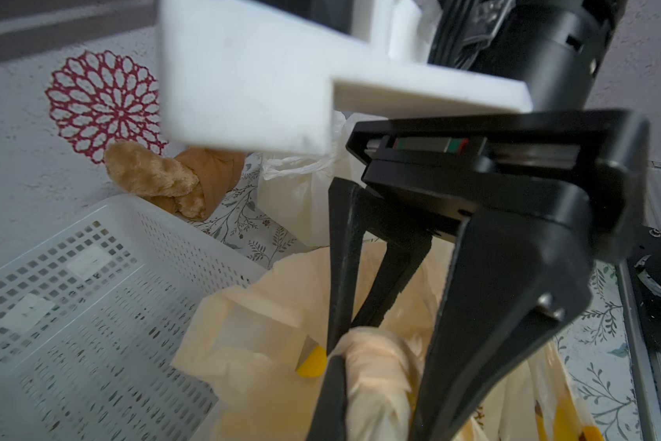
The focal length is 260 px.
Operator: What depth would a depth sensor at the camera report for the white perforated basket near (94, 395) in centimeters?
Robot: Approximately 29.6 cm.
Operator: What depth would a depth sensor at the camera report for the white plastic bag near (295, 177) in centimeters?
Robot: Approximately 37.3 cm.
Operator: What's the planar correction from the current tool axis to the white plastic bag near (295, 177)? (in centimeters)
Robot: Left by 8.3 cm and down by 3.2 cm.
